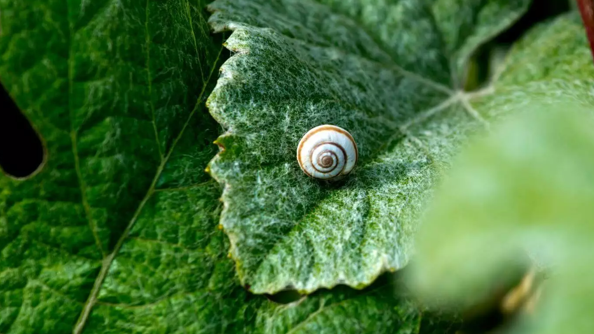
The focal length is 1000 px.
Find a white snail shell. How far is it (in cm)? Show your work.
Pixel: (327, 152)
Edge pixels: (298, 154), (356, 152)
Size in pixels = sqrt((356 - 298)^2 + (154 - 152)^2) = 58 px
True size: about 1.3 cm
Distance = focal length * true size / size in pixels = 1000 * 1.3 / 58 = 22.4 cm
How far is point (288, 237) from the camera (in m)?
0.214
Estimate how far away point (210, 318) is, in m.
0.214
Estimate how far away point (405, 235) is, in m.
0.212
